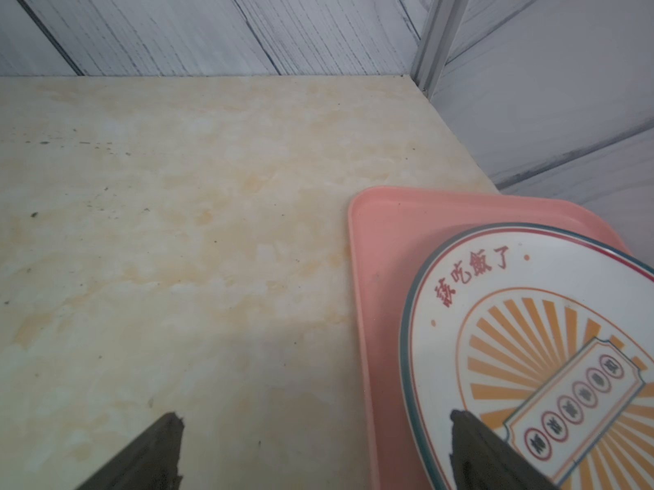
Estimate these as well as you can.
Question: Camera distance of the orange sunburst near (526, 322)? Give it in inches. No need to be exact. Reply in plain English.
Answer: The depth of the orange sunburst near (526, 322) is 7 in.

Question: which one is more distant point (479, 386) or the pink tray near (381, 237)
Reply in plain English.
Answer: Of the two, point (479, 386) and the pink tray near (381, 237), the farther is the pink tray near (381, 237).

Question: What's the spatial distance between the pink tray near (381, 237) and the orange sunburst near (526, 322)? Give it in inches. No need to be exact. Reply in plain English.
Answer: The real-world distance between the pink tray near (381, 237) and the orange sunburst near (526, 322) is approximately 4 in.

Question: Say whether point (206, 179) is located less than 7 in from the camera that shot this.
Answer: no

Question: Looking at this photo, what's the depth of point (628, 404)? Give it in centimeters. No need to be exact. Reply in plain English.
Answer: Measured from the camera, point (628, 404) is 14 cm away.

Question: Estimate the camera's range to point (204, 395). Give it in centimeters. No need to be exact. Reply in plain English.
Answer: The distance from the camera to point (204, 395) is 14 cm.

